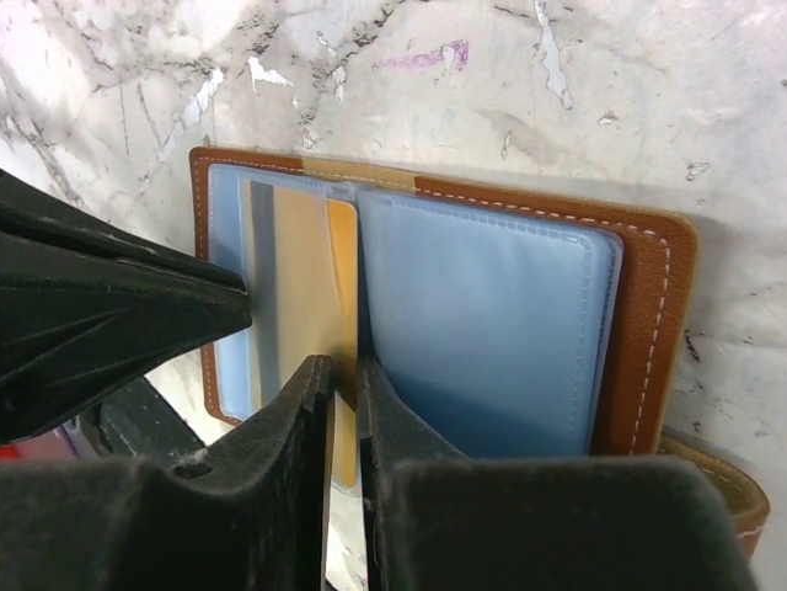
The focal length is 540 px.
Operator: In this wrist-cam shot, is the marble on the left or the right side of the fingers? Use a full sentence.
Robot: Relative to the gripper, the marble is on the right.
